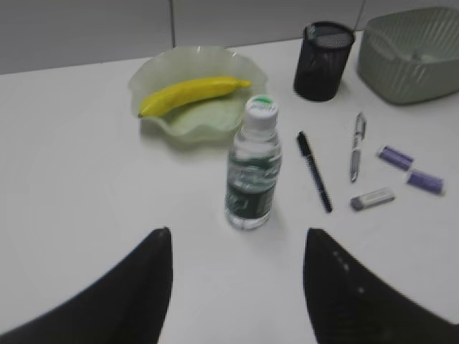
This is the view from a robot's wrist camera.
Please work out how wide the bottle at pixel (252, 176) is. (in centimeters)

5.6 cm

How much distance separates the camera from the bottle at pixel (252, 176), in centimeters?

36.0 cm

